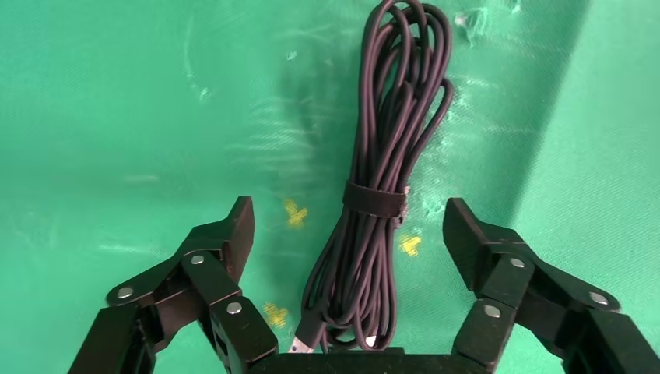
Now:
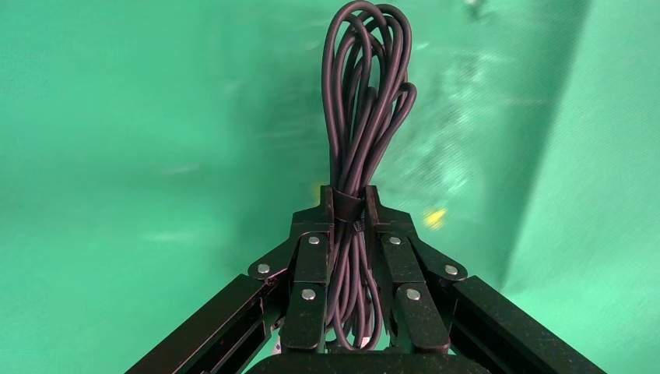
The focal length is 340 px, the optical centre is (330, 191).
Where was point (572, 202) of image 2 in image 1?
[551, 234]
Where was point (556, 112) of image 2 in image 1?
[540, 142]
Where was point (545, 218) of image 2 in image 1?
hidden
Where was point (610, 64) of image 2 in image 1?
[594, 98]
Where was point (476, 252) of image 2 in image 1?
[452, 282]
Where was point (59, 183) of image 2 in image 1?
out of view
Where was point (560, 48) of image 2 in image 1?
[547, 78]
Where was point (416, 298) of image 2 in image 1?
on the gripper
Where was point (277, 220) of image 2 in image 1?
hidden
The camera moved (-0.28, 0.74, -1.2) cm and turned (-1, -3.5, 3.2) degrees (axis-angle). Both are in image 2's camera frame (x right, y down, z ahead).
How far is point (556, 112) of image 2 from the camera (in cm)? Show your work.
In image 1: (540, 142)
Lens distortion: small
Without the rotation = (540, 142) rotated by (1, 3.5, -3.2) degrees = (567, 121)
Parallax in x = 567 − 556 = 11 px
Pixels from centre = 567 − 330 = 237 px
Depth = (focal length × move right − pixels from centre × move ahead) ÷ parallax = (340 × (-0.28) − 237 × (-1.2)) ÷ 11 = (-95.2 − (-284.4)) ÷ 11 = 189.2 ÷ 11 = 17.2 cm
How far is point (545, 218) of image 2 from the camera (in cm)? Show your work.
In image 1: hidden, so can't triangulate
Depth ≈ 19.3 cm
